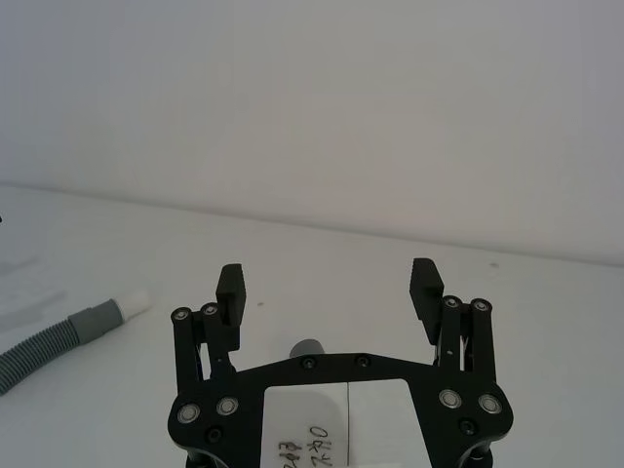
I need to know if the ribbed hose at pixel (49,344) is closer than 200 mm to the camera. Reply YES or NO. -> NO
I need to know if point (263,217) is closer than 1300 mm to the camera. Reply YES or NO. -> YES
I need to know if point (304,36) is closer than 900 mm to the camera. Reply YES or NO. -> YES
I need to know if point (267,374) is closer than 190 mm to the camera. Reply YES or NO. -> YES
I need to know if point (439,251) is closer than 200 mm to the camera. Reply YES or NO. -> NO
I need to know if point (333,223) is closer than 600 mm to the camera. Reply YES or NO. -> YES
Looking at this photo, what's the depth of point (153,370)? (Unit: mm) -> 299 mm
